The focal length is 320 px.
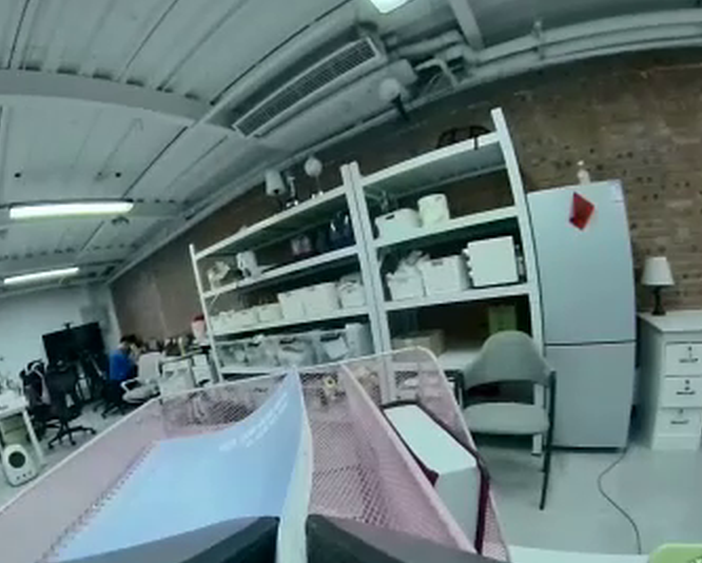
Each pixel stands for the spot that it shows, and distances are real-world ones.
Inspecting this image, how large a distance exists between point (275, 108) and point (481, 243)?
1.798m

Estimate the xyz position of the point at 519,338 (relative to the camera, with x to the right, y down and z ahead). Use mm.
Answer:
(925, 272, 1668)

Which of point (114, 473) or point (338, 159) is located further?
point (338, 159)

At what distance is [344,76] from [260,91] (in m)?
0.720

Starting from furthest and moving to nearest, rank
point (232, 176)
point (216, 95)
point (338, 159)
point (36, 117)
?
point (232, 176)
point (338, 159)
point (216, 95)
point (36, 117)

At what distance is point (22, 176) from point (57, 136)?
2.269 feet

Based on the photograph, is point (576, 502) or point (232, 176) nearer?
point (576, 502)

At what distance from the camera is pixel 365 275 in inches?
86.83

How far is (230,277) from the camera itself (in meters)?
3.015

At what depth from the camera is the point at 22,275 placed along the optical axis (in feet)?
11.145

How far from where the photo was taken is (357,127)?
277.3 cm

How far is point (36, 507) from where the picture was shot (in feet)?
0.342

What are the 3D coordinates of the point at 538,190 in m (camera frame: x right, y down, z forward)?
(1.335, -0.684, 2.228)

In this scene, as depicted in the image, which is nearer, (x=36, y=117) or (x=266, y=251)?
(x=36, y=117)

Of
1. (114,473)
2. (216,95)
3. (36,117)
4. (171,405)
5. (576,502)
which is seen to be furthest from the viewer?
(216,95)

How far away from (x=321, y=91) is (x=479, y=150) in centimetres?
114.7

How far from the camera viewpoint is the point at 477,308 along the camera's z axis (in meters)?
2.360

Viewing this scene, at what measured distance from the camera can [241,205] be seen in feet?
12.143

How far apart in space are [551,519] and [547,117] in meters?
2.499

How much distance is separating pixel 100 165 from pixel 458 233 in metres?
3.203

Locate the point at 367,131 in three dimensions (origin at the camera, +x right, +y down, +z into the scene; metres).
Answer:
(0.172, -1.325, 2.842)

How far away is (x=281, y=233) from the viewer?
116.95 inches

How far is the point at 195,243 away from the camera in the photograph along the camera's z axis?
424.6 centimetres
